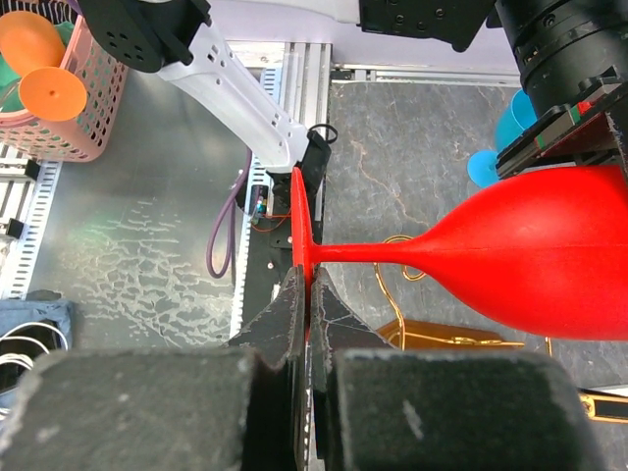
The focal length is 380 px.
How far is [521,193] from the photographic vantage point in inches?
6.24

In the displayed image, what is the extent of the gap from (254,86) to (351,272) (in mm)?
317

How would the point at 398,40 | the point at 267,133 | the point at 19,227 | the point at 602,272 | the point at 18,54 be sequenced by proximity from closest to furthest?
the point at 602,272
the point at 267,133
the point at 18,54
the point at 19,227
the point at 398,40

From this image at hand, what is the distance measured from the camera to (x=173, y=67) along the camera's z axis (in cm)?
34.6

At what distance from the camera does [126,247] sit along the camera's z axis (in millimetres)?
623

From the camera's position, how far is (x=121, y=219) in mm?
638

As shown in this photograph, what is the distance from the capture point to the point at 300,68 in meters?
0.719

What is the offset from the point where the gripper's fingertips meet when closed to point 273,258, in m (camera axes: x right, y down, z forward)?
(-0.063, 0.018, 0.462)

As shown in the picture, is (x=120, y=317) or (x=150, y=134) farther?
(x=150, y=134)

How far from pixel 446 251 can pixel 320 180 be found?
15.07 inches

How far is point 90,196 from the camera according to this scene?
25.61 inches

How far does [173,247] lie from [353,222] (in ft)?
0.976

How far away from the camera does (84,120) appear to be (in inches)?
23.19

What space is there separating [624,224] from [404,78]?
660 mm

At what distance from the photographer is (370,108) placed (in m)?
0.693

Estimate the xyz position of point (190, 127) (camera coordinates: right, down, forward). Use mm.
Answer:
(-221, -197, 687)

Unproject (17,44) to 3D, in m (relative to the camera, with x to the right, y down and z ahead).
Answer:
(-0.395, -0.256, 0.506)

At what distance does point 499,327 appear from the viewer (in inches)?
22.74

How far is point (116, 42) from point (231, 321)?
1.314 ft

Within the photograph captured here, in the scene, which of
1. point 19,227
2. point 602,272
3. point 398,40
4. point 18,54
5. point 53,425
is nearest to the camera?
point 53,425

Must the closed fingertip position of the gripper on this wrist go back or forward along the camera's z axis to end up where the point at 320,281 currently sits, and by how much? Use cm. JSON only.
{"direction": "back", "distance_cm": 2.3}

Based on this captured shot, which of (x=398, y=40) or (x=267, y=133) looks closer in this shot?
(x=267, y=133)

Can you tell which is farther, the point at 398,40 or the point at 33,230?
the point at 398,40

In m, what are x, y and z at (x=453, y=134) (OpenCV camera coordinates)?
(0.247, -0.179, 0.673)

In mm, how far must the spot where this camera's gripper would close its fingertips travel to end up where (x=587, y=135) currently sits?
131

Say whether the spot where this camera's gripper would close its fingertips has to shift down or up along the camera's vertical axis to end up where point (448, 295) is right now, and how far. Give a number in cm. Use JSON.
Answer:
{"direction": "down", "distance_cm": 7.5}

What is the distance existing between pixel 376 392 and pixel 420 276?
0.593 metres
